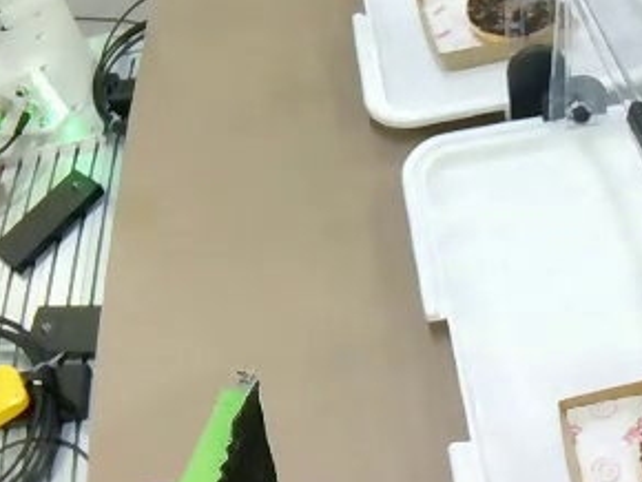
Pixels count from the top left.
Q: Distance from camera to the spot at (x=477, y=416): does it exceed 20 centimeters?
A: Yep
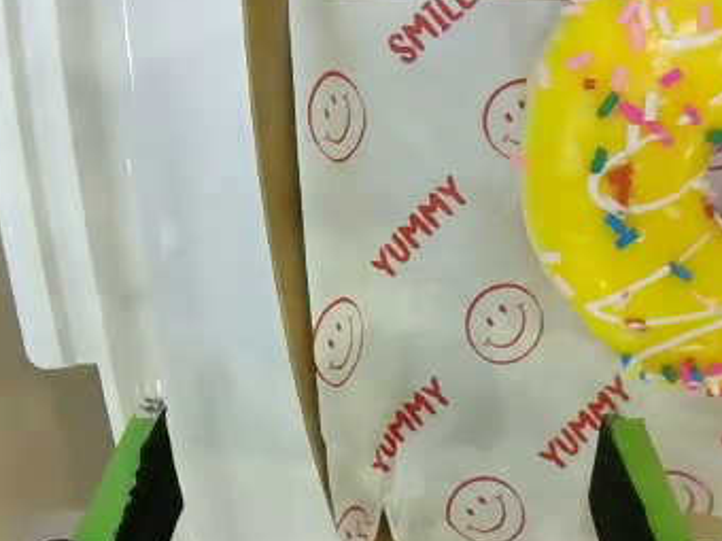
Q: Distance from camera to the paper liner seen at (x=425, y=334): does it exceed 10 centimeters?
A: Yep
